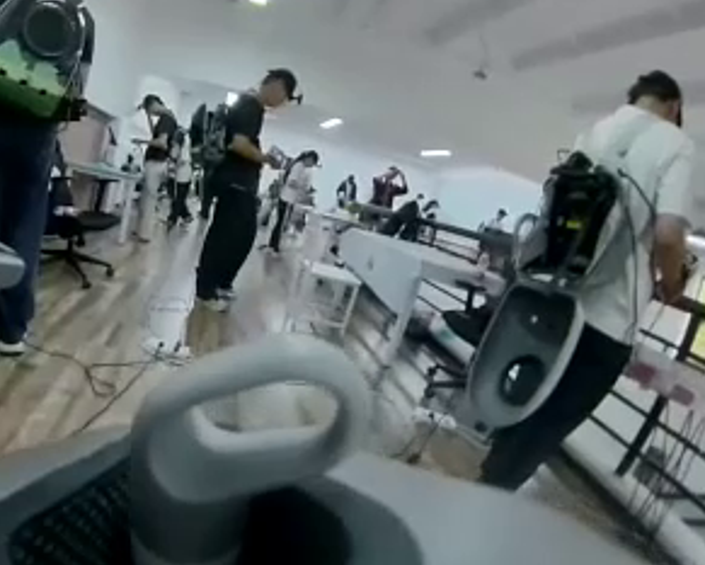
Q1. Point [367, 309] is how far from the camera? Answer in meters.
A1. Depth: 3.825 m.

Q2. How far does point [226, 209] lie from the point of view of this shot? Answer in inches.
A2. I'd estimate 89.1 in.

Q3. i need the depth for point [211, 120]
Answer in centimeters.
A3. Around 205.2 cm.

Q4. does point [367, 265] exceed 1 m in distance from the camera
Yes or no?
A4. Yes.

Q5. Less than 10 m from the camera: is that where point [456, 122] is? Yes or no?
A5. Yes.

